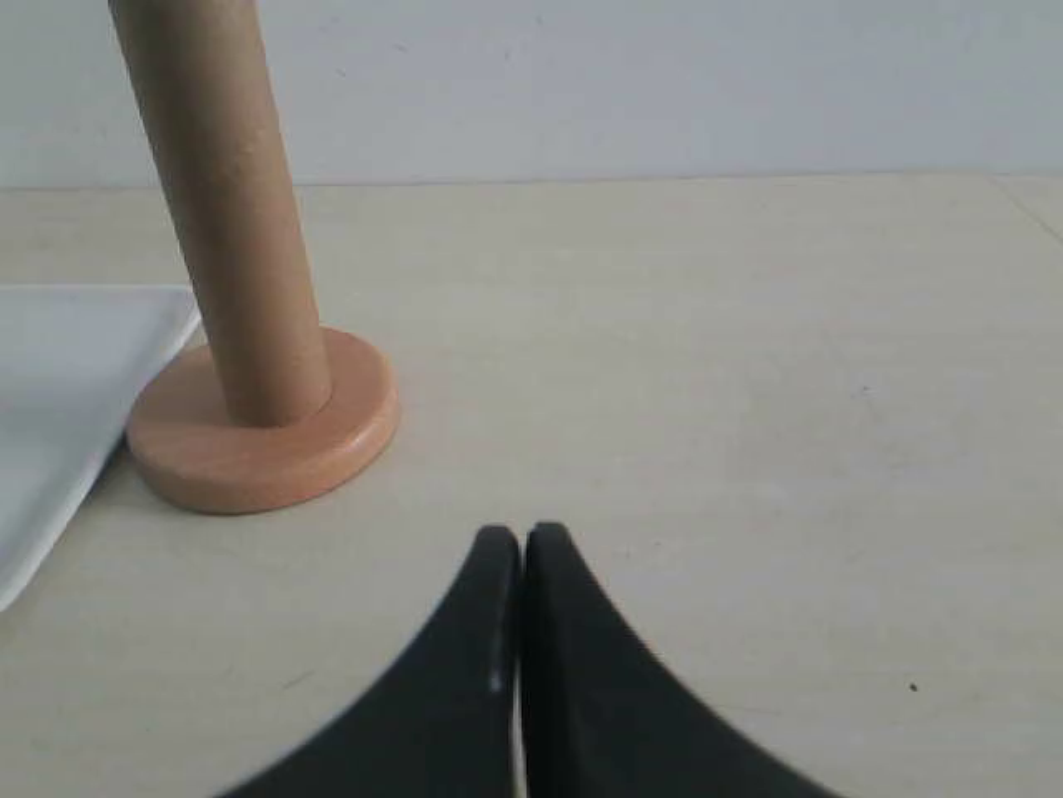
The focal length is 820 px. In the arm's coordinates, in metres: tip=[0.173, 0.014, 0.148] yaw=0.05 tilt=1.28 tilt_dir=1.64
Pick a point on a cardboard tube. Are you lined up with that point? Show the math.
Cardboard tube: at (225, 218)
Where the gripper would land if it went straight down: below the image
Gap right in the image ≈ -0.121 m
Gap up in the image ≈ 0.219 m
Image right, in the arm's axes = (cos(yaw), sin(yaw)) = (cos(0.05), sin(0.05)) = (0.999, 0.050)
Image up, in the arm's axes = (-sin(yaw), cos(yaw)) = (-0.050, 0.999)
Move = gap right × image right + gap up × image up = -0.121 × (0.999, 0.050) + 0.219 × (-0.050, 0.999) = (-0.132, 0.213) m
Goal = tip + move = (0.173, 0.014) + (-0.132, 0.213) = (0.041, 0.227) m
Distance to move = √((-0.132)² + 0.213²) = 0.251 m
Lined up (within 0.02 m)? 0.251 ≥ 0.02, so no
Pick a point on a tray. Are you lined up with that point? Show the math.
Tray: at (58, 391)
Where the gripper would land if it went straight down: below the image
Gap right in the image ≈ -0.260 m
Gap up in the image ≈ 0.271 m
Image right, in the arm's axes = (cos(yaw), sin(yaw)) = (cos(0.05), sin(0.05)) = (0.999, 0.050)
Image up, in the arm's axes = (-sin(yaw), cos(yaw)) = (-0.050, 0.999)
Move = gap right × image right + gap up × image up = -0.260 × (0.999, 0.050) + 0.271 × (-0.050, 0.999) = (-0.273, 0.258) m
Goal = tip + move = (0.173, 0.014) + (-0.273, 0.258) = (-0.100, 0.272) m
Distance to move = √((-0.273)² + 0.258²) = 0.376 m
Lined up (within 0.02 m)? 0.376 ≥ 0.02, so no
